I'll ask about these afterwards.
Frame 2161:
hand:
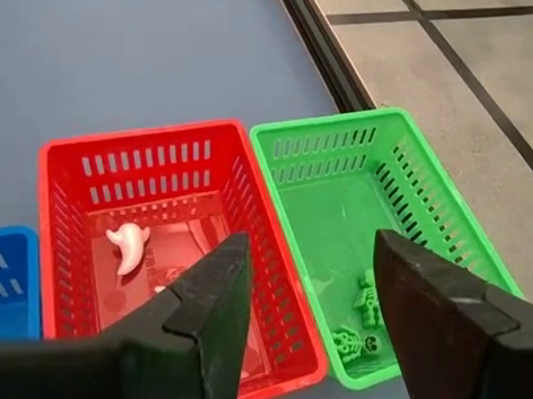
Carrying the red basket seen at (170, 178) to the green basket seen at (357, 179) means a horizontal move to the right in the frame.
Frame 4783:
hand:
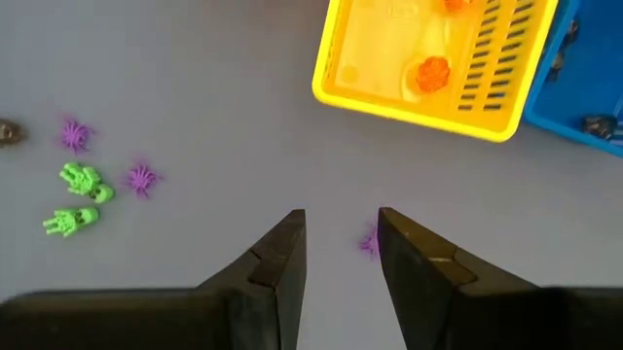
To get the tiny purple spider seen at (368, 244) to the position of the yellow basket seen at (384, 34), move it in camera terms 6 mm to the right, 146 mm up and 24 mm back.
